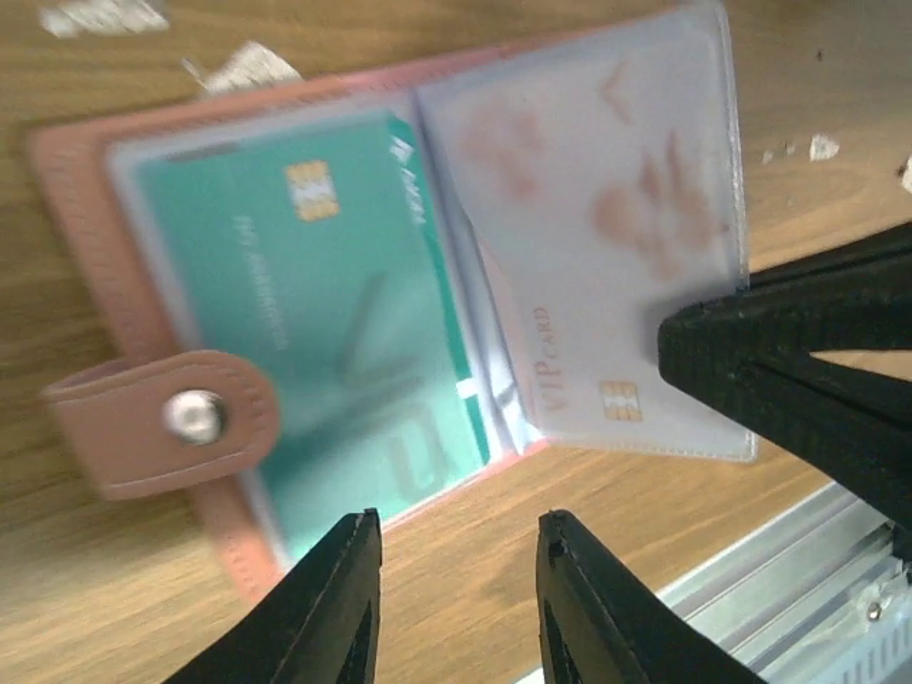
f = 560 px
Centring the card holder at (178, 413) horizontally in the photo means moving it to the right.
Vertical direction in the photo, the card holder at (178, 413) to the teal credit card: up.
The correct sideways move for the gripper to line up with the teal credit card is to the left.
